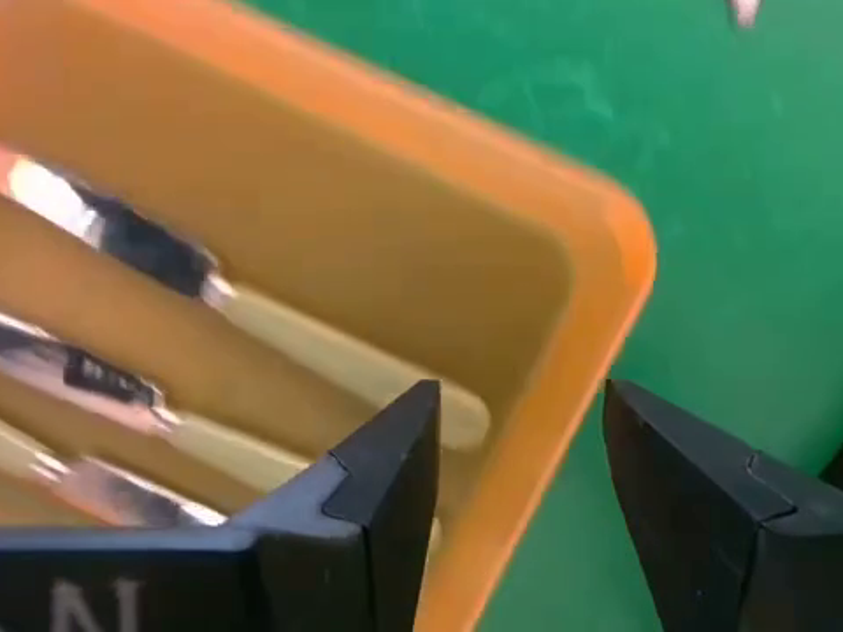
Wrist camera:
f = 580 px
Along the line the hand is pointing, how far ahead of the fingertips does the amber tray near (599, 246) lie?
Close to 9.3 cm.

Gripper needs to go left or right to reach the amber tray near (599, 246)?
Right, judging by the image.

